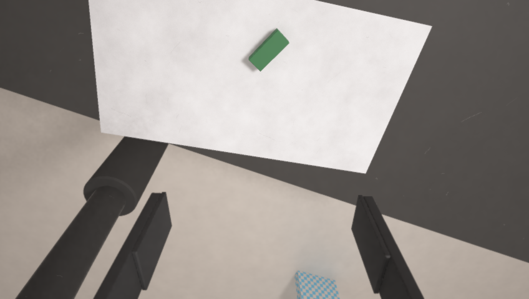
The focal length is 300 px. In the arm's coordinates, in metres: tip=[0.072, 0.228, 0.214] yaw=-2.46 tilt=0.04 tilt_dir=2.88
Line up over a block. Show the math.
Block: at (269, 50)
Going straight down, the gripper lands at: (259, 56)
Gap right in the picture ~ 0.014 m
Gap up in the picture ~ 0.008 m
Picture right, in the arm's axes = (cos(yaw), sin(yaw)) = (cos(-2.46), sin(-2.46)) = (-0.777, -0.630)
Picture up, in the arm's axes = (-sin(yaw), cos(yaw)) = (0.630, -0.777)
Move = gap right * picture right + gap up * picture up = 0.014 * (-0.777, -0.630) + 0.008 * (0.630, -0.777) = (-0.006, -0.015) m
New position = tip + move = (0.072, 0.228) + (-0.006, -0.015) = (0.066, 0.213) m
Distance to move = sqrt((-0.006)**2 + (-0.015)**2) = 0.016 m
Already lined up (within 0.02 m)? 0.016 < 0.02, so yes
